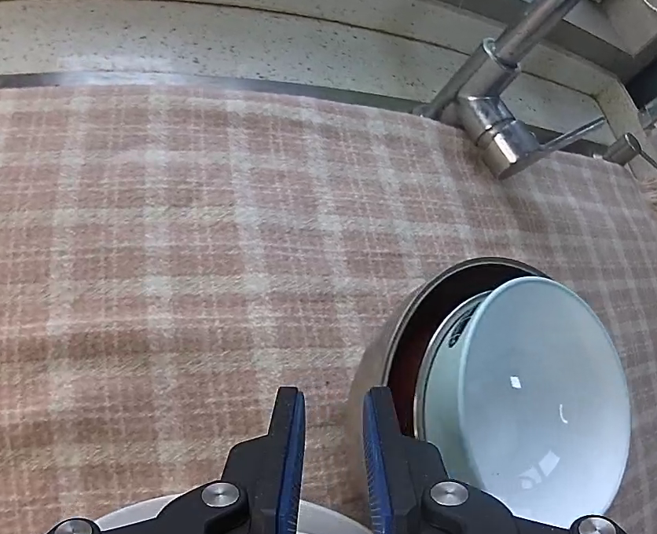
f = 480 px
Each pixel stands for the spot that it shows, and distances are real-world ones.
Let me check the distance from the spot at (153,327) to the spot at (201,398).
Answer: I get 0.040 m.
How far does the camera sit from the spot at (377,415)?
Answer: Roughly 0.107 m from the viewpoint.
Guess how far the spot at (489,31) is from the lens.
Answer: Its depth is about 0.451 m.
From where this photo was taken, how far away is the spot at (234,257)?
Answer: Roughly 0.242 m from the viewpoint.
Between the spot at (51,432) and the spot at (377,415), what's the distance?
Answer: It comes to 0.153 m.
